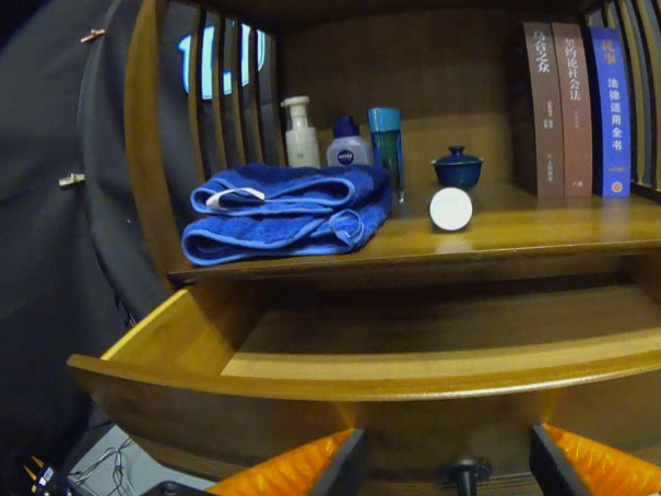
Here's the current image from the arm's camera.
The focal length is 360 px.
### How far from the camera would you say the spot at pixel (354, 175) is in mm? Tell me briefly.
Around 323 millimeters.

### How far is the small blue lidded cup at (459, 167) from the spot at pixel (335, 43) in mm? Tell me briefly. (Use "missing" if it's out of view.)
Straight line: 350 millimeters.

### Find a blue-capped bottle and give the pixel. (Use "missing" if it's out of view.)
(346, 144)

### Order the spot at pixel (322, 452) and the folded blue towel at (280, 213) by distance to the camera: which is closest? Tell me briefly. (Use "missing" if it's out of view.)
The spot at pixel (322, 452) is nearer the lens.

